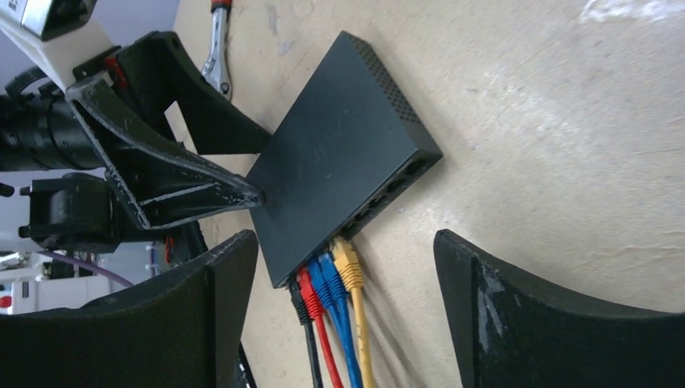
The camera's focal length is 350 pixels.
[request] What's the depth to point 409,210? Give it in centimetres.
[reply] 20.5
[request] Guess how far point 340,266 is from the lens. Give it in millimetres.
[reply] 221
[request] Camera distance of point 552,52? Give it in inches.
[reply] 6.0
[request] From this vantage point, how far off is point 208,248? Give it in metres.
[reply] 0.430
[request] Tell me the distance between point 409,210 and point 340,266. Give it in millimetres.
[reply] 56
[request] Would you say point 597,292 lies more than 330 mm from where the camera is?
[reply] no
